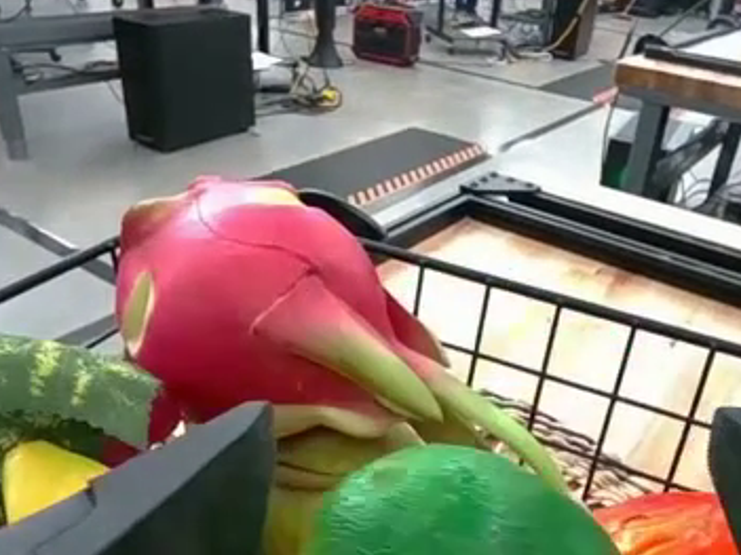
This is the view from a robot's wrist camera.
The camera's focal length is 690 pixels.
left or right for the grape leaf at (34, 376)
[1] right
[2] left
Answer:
2
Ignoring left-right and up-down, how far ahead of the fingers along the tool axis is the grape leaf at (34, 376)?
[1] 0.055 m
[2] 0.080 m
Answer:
1
